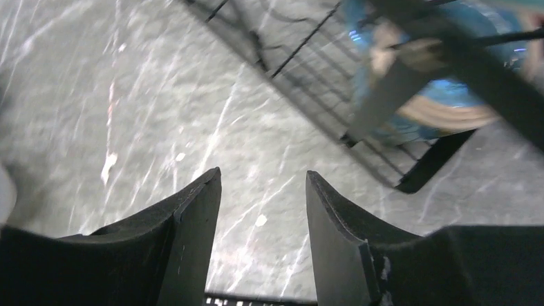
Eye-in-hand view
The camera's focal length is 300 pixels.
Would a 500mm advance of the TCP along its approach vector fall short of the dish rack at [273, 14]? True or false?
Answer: False
